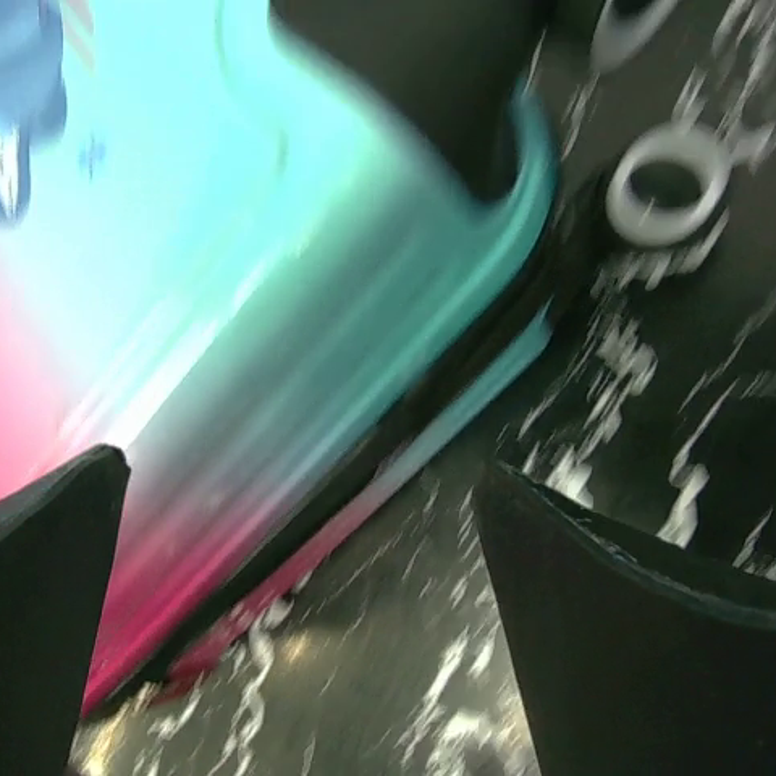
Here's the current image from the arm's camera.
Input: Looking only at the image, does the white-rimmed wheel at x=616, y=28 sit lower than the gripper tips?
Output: No.
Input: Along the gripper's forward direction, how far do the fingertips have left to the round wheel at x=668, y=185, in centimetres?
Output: Around 18.4 centimetres to go.
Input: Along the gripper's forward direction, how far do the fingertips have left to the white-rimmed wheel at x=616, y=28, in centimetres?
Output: Around 30.3 centimetres to go.
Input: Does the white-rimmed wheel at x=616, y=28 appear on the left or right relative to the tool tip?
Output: Right!
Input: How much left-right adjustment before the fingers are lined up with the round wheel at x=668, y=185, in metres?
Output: Maybe 0.175 metres to the right.
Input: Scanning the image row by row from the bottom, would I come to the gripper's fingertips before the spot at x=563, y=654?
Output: No.
